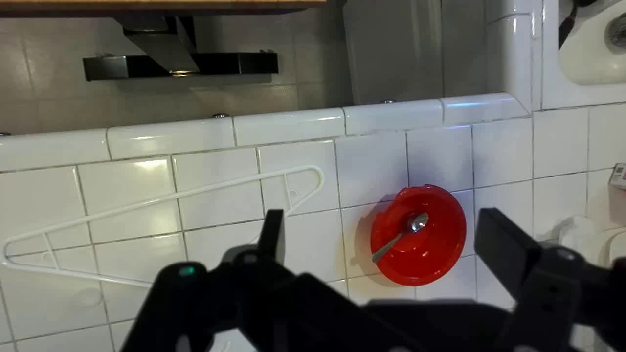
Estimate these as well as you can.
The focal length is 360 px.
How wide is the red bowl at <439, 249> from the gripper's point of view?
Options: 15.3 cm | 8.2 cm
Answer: 15.3 cm
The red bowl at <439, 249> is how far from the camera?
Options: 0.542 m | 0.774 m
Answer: 0.542 m
